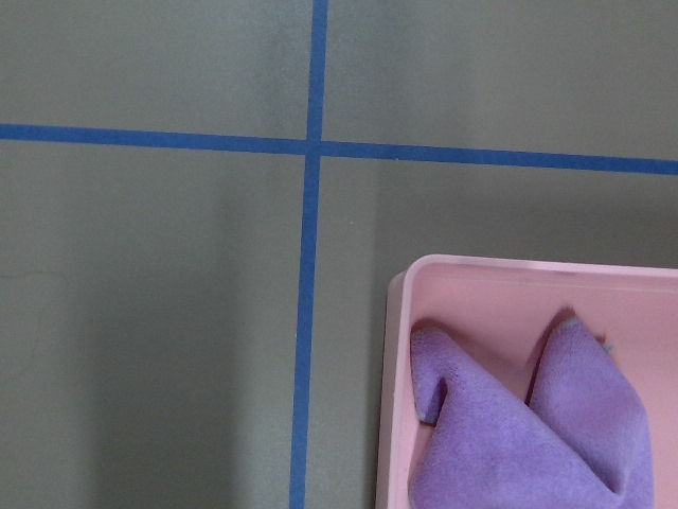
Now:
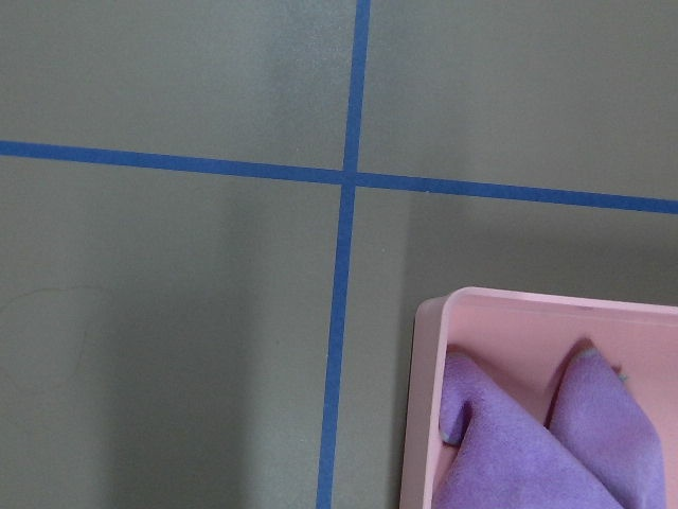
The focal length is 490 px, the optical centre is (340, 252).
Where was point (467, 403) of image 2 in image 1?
[442, 379]
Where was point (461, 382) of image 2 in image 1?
[435, 357]
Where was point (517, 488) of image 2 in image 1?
[494, 466]
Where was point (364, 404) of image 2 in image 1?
[337, 385]
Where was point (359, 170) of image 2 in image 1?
[324, 138]
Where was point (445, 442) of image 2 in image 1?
[422, 421]
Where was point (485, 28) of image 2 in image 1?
out of view
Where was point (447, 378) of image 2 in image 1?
[420, 353]
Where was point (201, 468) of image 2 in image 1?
[168, 457]
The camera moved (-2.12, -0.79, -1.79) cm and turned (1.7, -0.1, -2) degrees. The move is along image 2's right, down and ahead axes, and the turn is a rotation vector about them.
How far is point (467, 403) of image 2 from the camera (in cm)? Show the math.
In image 1: (442, 379)
Lens distortion: small
Without the rotation = (442, 379) rotated by (-1.7, 0.1, 2) degrees = (439, 398)
Shift in x = 439 - 467 = -28 px
Pixels from centre = 439 - 340 = 99 px
Depth = (focal length · move right - pixels from centre · move ahead) / shift = (490 · (-2.12) - 99 · (-1.79)) / (-28) = (-1038.8 - (-177.21)) / (-28) = -861.59 / (-28) = 30.8 cm
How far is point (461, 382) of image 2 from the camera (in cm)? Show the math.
In image 1: (435, 357)
Lens distortion: small
Without the rotation = (435, 357) rotated by (-1.7, 0.1, 2) degrees = (433, 376)
Shift in x = 433 - 461 = -28 px
Pixels from centre = 433 - 340 = 93 px
Depth = (focal length · move right - pixels from centre · move ahead) / shift = (490 · (-2.12) - 93 · (-1.79)) / (-28) = (-1038.8 - (-166.47)) / (-28) = -872.33 / (-28) = 31.2 cm
